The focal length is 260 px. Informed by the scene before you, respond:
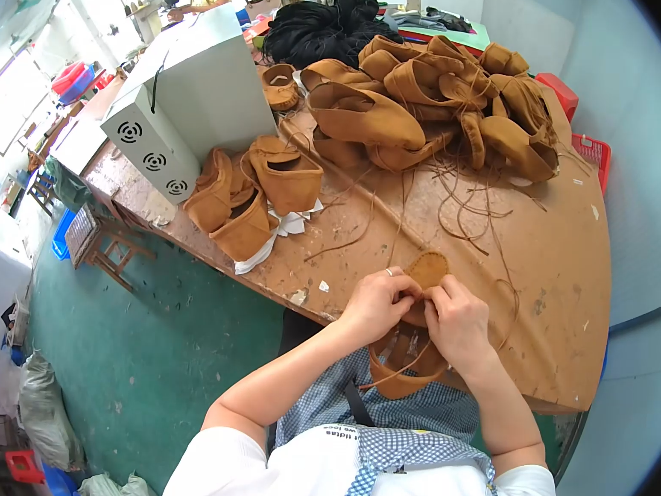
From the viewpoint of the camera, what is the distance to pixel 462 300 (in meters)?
0.28

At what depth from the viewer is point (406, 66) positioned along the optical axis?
395mm

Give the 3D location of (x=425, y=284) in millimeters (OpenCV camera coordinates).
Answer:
(149, 56, 388)

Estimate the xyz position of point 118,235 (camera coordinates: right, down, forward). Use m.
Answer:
(-1.233, -0.073, 1.163)

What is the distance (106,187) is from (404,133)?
2.884ft

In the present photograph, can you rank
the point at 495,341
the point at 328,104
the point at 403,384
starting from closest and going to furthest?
the point at 403,384 → the point at 495,341 → the point at 328,104

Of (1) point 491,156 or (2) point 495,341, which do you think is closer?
(2) point 495,341

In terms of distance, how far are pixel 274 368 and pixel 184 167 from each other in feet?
1.42

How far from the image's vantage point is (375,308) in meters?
0.31

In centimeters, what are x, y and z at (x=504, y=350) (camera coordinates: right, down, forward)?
(29.3, 16.7, 34.1)

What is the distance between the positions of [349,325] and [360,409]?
0.629 feet

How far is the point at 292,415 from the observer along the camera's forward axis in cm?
42.3

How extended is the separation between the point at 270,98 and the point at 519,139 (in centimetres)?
58.9

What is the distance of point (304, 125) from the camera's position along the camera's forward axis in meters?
0.59

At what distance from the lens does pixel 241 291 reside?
114.8 centimetres

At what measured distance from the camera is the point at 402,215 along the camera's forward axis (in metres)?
0.47

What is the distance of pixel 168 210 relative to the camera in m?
0.54

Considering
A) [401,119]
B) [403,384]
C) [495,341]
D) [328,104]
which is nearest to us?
[403,384]

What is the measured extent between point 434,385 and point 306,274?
0.34m

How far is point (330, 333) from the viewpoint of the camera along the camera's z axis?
318mm

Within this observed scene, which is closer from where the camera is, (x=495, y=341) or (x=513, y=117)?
(x=495, y=341)

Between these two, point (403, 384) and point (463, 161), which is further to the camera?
point (463, 161)

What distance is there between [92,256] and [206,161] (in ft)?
3.19
